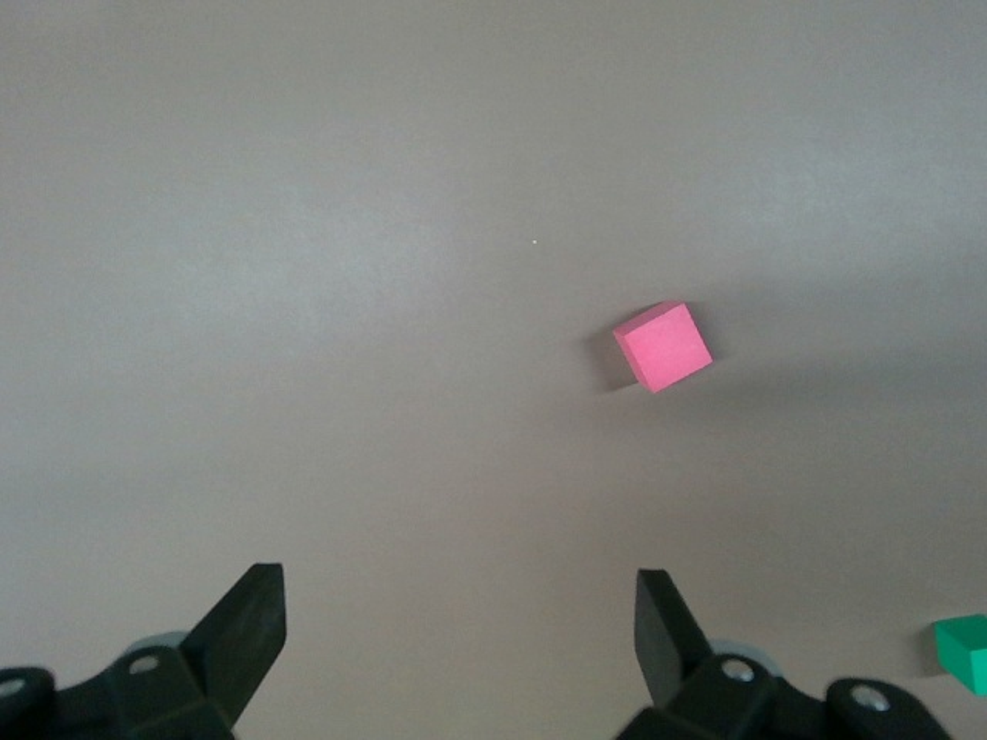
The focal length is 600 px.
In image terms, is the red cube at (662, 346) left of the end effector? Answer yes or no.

No

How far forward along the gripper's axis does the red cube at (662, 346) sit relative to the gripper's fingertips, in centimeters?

Roughly 37.1 centimeters

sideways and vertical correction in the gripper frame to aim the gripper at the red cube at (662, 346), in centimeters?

Right 15.5 centimeters; up 5.7 centimeters

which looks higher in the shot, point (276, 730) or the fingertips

The fingertips

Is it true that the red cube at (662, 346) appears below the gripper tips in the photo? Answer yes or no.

No

